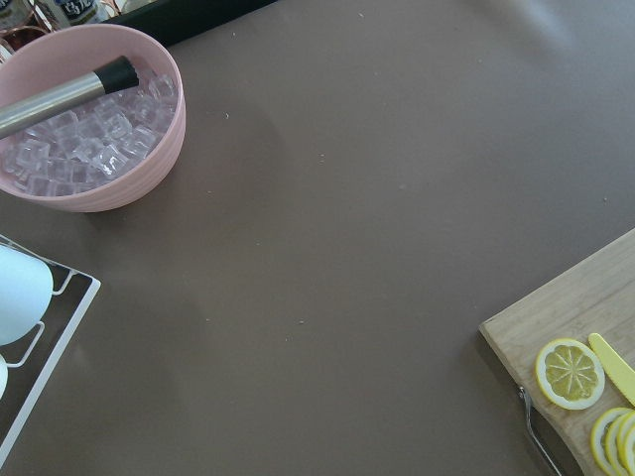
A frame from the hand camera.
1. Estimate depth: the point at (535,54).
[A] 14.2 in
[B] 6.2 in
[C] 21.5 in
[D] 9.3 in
C
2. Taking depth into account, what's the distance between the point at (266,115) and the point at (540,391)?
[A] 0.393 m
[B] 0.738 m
A
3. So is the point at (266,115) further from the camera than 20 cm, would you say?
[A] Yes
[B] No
A
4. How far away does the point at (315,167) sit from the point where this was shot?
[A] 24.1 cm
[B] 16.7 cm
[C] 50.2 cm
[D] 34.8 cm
C
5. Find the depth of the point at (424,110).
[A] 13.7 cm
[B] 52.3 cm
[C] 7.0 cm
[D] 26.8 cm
B
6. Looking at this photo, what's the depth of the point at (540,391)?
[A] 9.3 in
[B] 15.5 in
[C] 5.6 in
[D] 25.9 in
B
